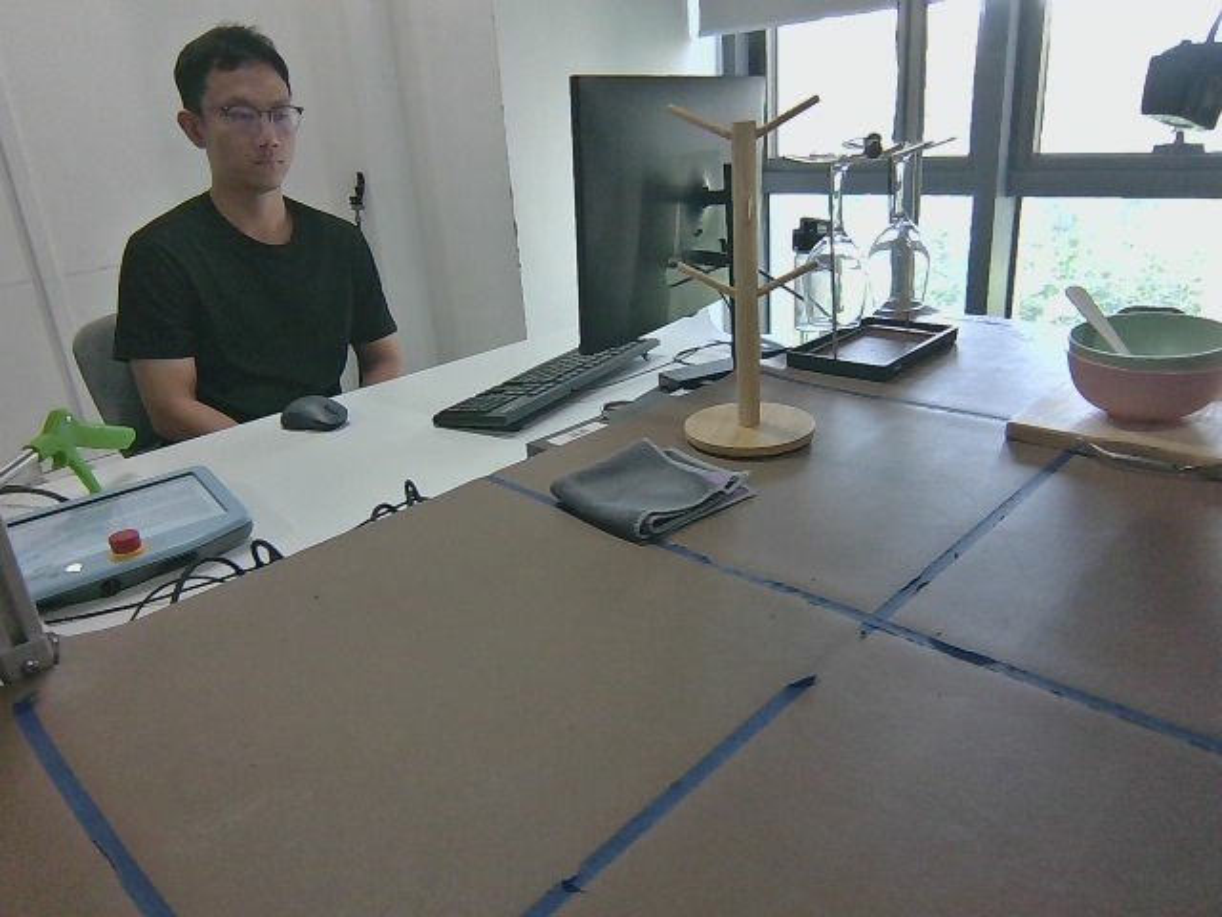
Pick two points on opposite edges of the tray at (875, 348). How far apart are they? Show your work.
Physical size ≈ 19.2 cm
Edges: (791, 348), (944, 348)
Size in the image = 944 − 791 = 153 px
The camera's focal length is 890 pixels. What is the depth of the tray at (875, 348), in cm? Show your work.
Distance = focal length × physical size / size in the image = 890 × 19.2 / 153 = 111.7 cm
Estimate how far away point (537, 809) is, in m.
0.43
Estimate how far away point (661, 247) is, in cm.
116.8
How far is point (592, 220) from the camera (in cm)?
103.5
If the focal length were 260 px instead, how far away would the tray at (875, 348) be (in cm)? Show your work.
Distance = focal length × physical size / size in the image = 260 × 19.2 / 153 = 32.6 cm
